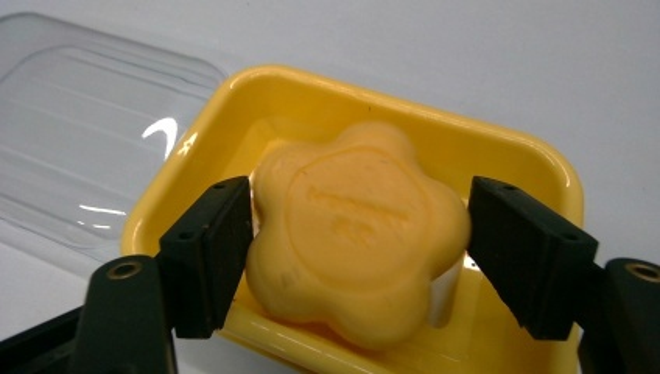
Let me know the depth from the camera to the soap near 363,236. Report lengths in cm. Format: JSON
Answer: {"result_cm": 8.8}
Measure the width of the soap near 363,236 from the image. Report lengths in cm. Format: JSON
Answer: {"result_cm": 5.7}
